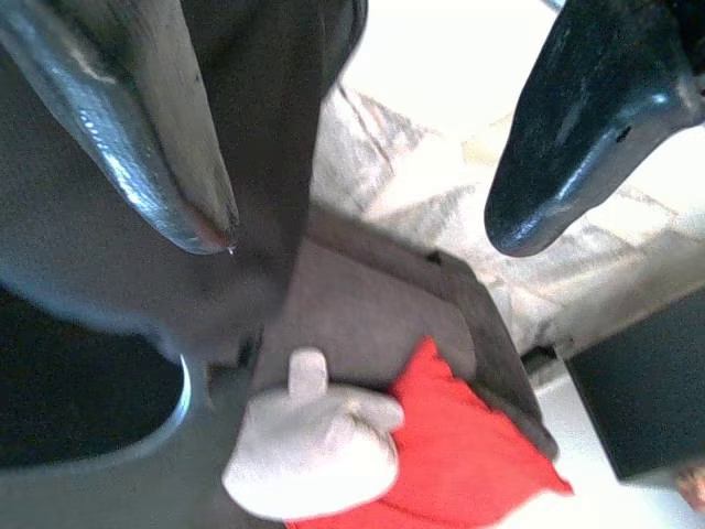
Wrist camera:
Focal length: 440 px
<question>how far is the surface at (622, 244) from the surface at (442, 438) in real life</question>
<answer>around 29.7 inches</answer>
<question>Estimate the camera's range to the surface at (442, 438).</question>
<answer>around 27.3 inches</answer>
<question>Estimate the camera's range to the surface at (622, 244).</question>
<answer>around 43.2 inches</answer>
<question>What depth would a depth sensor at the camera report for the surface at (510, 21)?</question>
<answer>around 26.7 inches</answer>
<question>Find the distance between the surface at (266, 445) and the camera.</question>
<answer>around 24.2 inches</answer>
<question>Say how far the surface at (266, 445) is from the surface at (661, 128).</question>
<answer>around 25.0 inches</answer>
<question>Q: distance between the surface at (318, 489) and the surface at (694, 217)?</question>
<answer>around 42.2 inches</answer>
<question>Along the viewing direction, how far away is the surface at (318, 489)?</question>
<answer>around 24.0 inches</answer>
